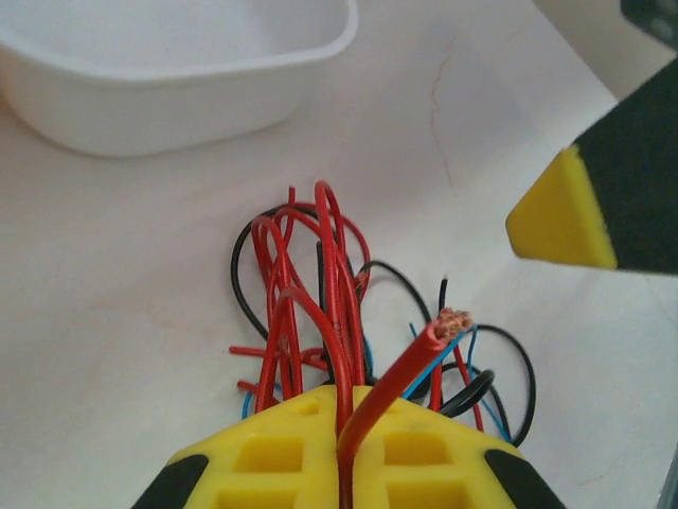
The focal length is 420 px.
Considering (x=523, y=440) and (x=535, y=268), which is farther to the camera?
(x=535, y=268)

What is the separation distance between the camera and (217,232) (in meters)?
0.194

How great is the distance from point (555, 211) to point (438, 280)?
126mm

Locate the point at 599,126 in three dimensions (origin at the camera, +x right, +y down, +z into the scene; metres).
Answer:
(0.066, -0.032, 0.105)

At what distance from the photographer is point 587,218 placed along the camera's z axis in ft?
0.350

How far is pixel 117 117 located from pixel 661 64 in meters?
0.573

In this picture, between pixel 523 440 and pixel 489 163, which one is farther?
pixel 489 163

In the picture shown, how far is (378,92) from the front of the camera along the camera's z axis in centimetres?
28.5

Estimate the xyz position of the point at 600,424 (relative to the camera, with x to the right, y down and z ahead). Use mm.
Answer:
(155, 101, 245)

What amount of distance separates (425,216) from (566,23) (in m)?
0.435

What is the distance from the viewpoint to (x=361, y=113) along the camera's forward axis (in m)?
0.270

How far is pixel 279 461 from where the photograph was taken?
73 millimetres

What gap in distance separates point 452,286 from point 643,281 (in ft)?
0.641

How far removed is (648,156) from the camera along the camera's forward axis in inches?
3.85

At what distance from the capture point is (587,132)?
10.7 centimetres

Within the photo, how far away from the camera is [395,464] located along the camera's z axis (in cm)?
6.6

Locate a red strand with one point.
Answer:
(397, 371)

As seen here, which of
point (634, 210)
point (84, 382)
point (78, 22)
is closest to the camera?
point (634, 210)
